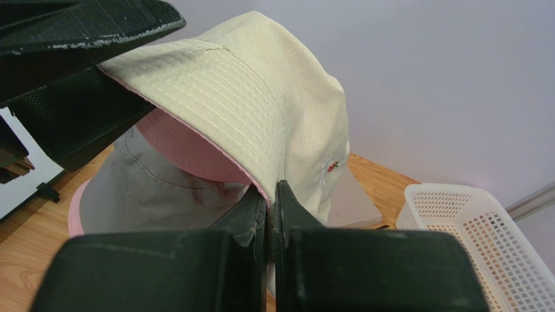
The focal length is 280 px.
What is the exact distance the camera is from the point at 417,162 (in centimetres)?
73.0

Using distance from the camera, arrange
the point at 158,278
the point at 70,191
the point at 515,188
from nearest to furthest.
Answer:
1. the point at 158,278
2. the point at 70,191
3. the point at 515,188

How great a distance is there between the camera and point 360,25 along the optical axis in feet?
1.799

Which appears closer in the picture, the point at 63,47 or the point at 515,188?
the point at 63,47

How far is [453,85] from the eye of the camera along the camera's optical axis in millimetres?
575

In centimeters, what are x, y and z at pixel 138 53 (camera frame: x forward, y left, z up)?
(11.8, 5.7, 4.3)

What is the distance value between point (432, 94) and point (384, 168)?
0.786 ft

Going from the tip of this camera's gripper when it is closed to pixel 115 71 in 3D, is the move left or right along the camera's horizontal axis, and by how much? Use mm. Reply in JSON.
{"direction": "left", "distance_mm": 61}

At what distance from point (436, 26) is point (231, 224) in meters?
0.589

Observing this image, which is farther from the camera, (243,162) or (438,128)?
(438,128)

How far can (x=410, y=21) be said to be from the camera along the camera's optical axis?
1.700ft

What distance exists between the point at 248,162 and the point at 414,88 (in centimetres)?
60.0

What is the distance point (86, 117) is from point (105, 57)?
0.146 ft

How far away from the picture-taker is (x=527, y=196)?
701 millimetres

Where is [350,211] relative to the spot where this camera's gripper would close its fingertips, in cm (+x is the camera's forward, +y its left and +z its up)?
(46.7, -17.0, -10.8)

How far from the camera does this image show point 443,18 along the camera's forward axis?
501mm

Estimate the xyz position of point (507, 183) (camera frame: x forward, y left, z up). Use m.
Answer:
(0.693, -0.587, -0.073)

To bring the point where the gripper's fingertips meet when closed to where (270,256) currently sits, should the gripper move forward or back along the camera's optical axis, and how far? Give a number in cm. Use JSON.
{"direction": "back", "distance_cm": 4.3}

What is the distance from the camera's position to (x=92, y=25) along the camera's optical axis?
0.098 metres

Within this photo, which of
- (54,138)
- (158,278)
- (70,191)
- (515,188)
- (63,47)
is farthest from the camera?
(515,188)

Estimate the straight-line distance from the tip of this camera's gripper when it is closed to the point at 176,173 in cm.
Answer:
17.9

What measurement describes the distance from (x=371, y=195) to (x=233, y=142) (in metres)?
0.641

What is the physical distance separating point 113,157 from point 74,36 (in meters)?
0.259

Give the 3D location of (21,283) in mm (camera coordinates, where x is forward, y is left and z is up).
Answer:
(391, 356, -181)

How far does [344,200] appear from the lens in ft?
2.094

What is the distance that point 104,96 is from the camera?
0.131 metres

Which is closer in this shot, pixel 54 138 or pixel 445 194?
pixel 54 138
